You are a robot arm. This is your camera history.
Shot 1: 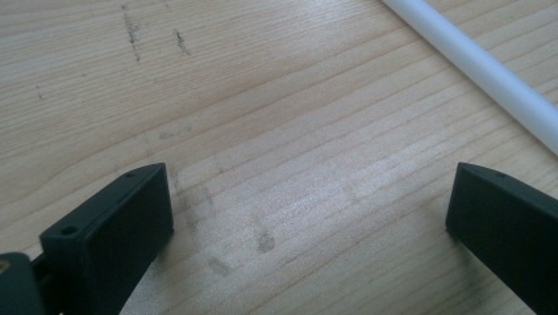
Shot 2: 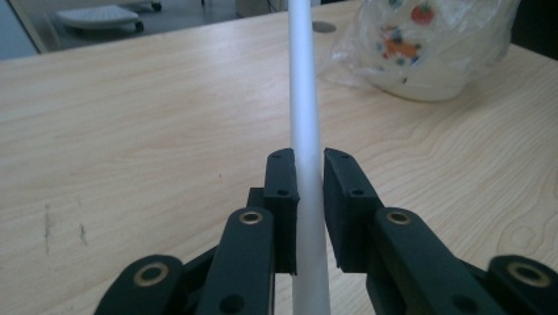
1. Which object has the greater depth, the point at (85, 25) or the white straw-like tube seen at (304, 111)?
The point at (85, 25).
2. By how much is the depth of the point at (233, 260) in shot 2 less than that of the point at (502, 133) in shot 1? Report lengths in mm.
59 millimeters.
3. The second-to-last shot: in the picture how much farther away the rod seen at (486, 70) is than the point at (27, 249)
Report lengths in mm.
32 millimeters.
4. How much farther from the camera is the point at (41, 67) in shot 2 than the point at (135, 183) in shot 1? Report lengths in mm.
267 millimeters.
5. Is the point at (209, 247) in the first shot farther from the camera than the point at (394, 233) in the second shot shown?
Yep.
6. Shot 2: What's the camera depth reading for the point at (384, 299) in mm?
68 millimeters.
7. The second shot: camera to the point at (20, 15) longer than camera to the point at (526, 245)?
Yep.
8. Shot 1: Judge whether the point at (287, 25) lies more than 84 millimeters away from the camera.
Yep.
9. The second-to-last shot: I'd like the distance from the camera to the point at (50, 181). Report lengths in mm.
107 millimeters.
